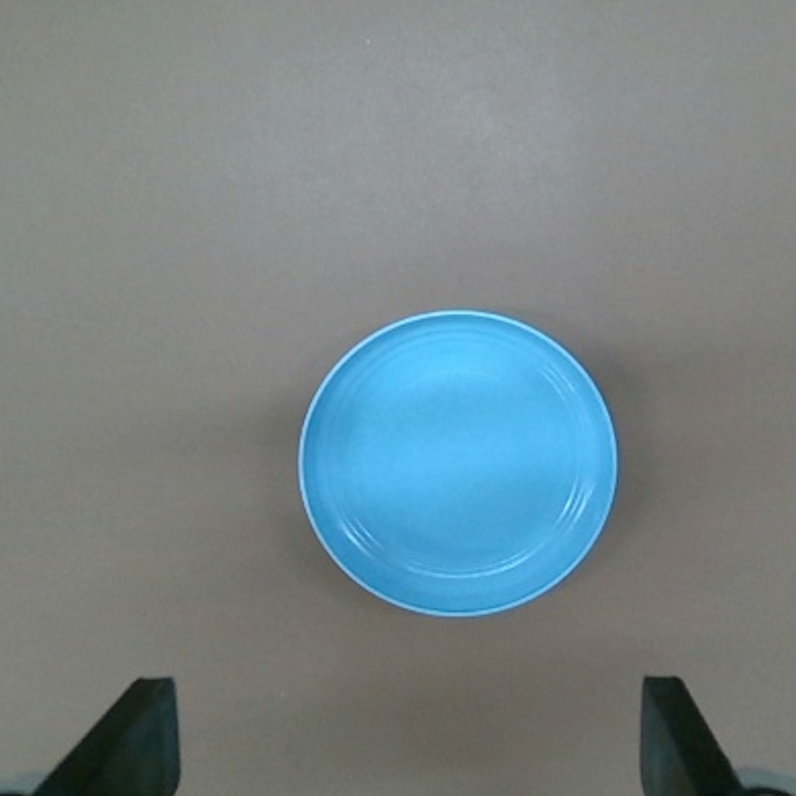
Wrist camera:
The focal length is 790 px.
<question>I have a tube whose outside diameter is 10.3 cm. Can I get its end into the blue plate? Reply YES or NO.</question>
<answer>YES</answer>
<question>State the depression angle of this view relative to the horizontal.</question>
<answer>79 deg</answer>
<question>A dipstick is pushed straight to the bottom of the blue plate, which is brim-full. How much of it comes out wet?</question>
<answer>1.7 cm</answer>
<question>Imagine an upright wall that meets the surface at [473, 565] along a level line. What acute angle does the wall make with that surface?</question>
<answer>74 deg</answer>
